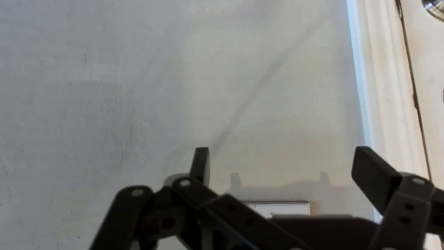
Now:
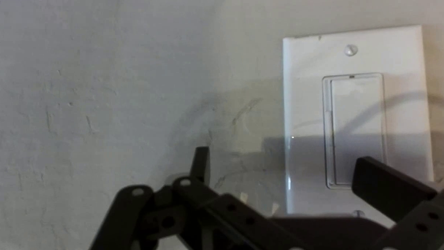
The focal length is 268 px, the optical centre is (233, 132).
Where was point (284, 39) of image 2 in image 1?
hidden
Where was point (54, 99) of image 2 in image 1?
[64, 234]
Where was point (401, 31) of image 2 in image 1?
[300, 207]
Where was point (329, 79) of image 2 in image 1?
hidden
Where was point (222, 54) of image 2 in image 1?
hidden
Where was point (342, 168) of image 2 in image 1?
out of view
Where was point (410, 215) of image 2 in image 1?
on the gripper
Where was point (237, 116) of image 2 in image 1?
out of view
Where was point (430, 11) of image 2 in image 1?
[316, 193]
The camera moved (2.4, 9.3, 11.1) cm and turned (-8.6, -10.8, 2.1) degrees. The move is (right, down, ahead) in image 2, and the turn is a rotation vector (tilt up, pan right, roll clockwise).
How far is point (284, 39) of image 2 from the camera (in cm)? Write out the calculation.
Match in image 1: hidden, so can't triangulate
Estimated depth ≈ 17.8 cm
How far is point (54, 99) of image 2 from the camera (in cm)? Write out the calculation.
Match in image 1: (64, 234)
Lens distortion: small
Without the rotation = (64, 234) rotated by (8.6, 10.8, -2.1) degrees = (136, 188)
Disparity in y = 188 − 99 = 89 px
Pixels from centre = 188 − 132 = 56 px
Depth = (focal length × move down − pixels from centre × move ahead) / disparity = (268 × 9.3 − 56 × 11.1) / 89 = (2492.4 − 621.6) / 89 = 1870.8 / 89 = 21.0 cm
